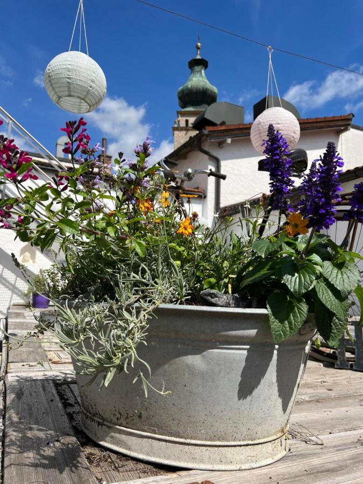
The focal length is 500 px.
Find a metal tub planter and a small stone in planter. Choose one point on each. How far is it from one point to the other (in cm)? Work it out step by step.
Metal tub planter: at (203, 392), depth ≈ 114.4 cm
Small stone in planter: at (223, 299), depth ≈ 119.3 cm
Gap in the image plane ≈ 21.3 cm
Depth gap = 119.3 − 114.4 = 4.9 cm
Distance = √(gap in the image plane² + depth gap²) = √(21.3² + 4.9²) = 21.9 cm
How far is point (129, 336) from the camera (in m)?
1.107
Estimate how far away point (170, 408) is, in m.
1.156
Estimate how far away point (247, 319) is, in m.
1.129
